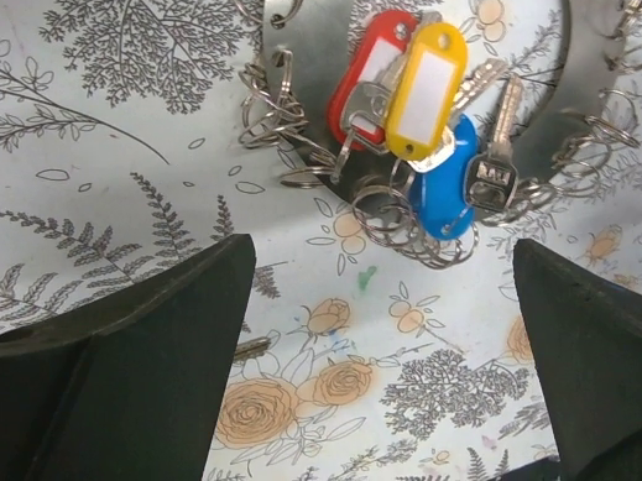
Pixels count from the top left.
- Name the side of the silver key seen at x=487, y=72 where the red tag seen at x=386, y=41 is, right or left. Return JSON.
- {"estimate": "left"}
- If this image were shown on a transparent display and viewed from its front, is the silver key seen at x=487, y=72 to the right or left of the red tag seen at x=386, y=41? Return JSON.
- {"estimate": "right"}
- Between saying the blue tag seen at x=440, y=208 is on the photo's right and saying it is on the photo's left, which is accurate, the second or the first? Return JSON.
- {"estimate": "the first"}
